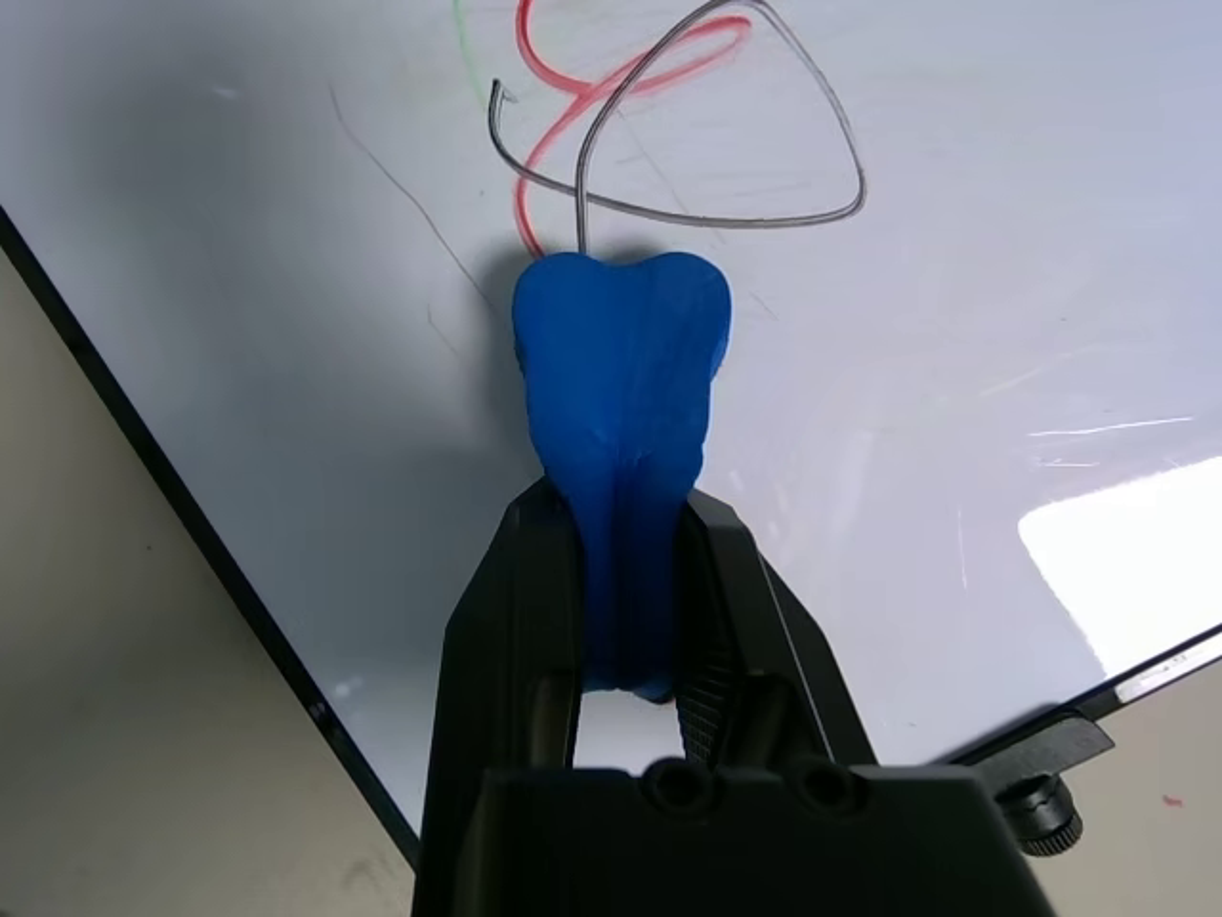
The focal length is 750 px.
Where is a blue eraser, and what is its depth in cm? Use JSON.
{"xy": [621, 371], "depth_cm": 12.9}
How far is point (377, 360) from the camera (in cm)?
15.7
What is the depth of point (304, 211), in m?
0.154
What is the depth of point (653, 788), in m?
0.064
